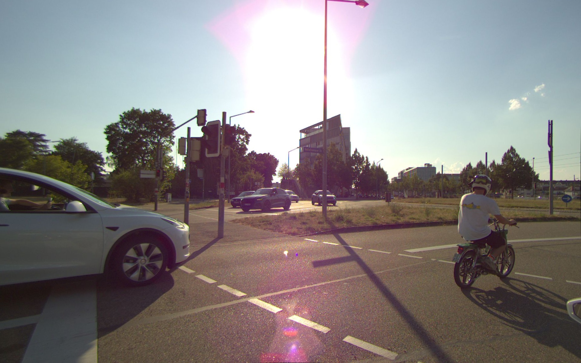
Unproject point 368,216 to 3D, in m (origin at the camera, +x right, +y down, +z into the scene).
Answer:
(3.02, 1.26, 11.81)

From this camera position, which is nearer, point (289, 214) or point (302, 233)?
point (302, 233)

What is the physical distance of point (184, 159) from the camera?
10931mm

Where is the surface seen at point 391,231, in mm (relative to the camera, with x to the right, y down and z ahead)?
(3178, 1475, 9577)

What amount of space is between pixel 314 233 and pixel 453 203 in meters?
5.08

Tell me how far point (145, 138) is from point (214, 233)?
65689mm

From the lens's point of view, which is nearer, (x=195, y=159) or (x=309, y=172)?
(x=195, y=159)

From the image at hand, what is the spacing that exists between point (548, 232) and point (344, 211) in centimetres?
730

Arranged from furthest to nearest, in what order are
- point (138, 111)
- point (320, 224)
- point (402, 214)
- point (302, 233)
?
point (138, 111)
point (402, 214)
point (320, 224)
point (302, 233)

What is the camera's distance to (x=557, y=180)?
23.4 m

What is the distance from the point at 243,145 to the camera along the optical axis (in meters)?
64.9

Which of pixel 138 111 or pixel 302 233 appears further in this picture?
pixel 138 111

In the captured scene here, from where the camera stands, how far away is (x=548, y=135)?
16.3 meters

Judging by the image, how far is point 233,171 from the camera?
66.1 m

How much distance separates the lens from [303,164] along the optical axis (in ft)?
215

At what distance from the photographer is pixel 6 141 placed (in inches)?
2495

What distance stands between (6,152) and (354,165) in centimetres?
7644

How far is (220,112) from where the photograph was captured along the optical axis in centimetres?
860

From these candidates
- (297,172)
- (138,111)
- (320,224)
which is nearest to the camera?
(320,224)

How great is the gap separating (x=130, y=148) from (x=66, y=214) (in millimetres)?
70427

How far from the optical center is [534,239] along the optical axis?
8457 millimetres

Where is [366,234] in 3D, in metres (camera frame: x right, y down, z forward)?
(2.20, 1.46, 8.92)

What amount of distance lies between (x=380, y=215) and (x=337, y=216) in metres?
2.21
